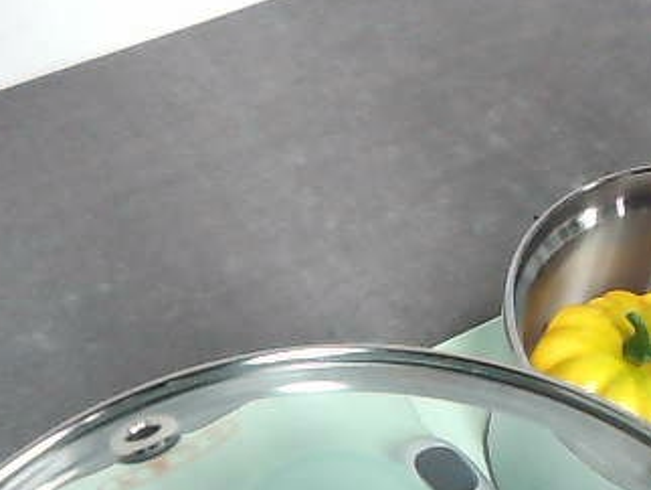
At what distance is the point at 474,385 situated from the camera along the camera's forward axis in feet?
0.587

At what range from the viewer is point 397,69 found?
25.62 inches

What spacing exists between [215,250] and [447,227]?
0.138 metres

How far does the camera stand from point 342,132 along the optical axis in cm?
60.9

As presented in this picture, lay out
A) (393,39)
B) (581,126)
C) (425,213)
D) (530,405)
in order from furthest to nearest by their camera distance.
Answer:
(393,39) → (581,126) → (425,213) → (530,405)

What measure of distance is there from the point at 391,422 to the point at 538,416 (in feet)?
0.094

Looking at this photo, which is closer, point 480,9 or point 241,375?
point 241,375

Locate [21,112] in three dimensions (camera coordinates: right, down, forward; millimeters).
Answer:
(-205, -88, 636)

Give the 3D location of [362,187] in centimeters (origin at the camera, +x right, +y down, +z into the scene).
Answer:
(2.3, -3.5, 57.3)

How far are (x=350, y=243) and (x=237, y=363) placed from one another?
36.3 cm

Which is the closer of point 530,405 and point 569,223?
point 530,405

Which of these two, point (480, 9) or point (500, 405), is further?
point (480, 9)

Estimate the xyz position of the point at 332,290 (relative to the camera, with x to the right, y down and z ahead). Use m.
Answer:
(0.004, 0.026, 0.518)

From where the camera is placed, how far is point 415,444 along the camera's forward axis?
176mm

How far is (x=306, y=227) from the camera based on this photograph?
55.2 cm

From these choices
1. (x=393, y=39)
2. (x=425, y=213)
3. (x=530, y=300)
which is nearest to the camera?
(x=530, y=300)

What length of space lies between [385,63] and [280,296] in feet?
0.720

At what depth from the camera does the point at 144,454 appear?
0.166m

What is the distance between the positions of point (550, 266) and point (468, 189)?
22.7cm

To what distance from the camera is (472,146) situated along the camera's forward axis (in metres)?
0.595

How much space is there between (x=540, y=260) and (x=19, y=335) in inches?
11.85

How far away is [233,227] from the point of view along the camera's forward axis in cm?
55.4

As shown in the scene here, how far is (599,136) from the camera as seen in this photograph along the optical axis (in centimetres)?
59.7
